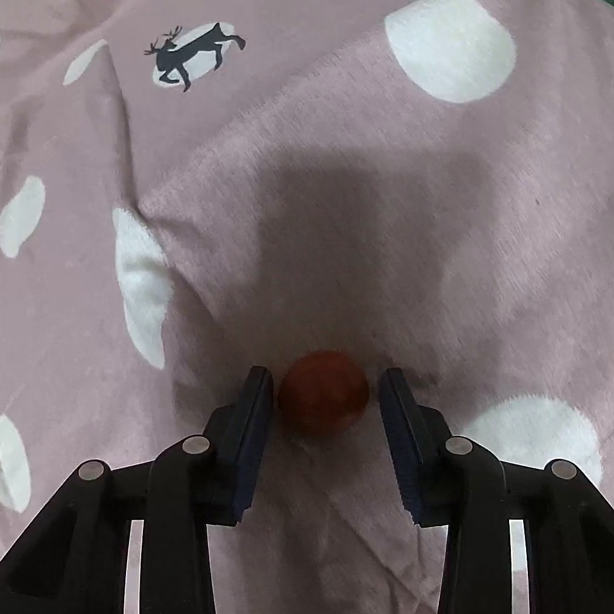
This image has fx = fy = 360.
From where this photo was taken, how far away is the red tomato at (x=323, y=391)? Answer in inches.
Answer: 4
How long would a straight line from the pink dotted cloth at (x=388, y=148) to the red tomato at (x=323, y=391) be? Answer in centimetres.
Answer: 10
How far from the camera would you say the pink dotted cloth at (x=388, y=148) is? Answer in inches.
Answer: 6
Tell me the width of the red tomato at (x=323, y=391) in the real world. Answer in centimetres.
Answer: 3
